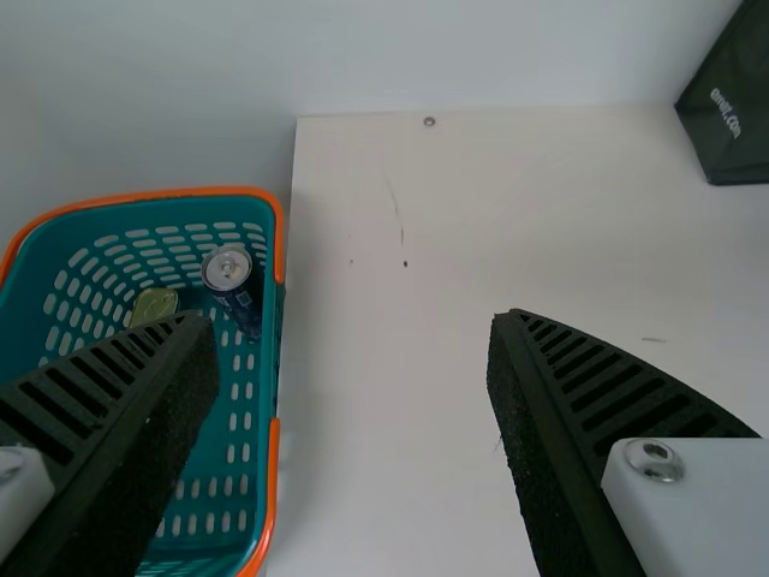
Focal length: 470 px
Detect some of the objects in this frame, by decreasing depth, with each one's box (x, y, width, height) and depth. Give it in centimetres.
black box: [675, 0, 94, 185], 51.2 cm
teal plastic basket: [0, 186, 284, 391], 51.2 cm
dark blue can: [202, 245, 62, 95], 48.7 cm

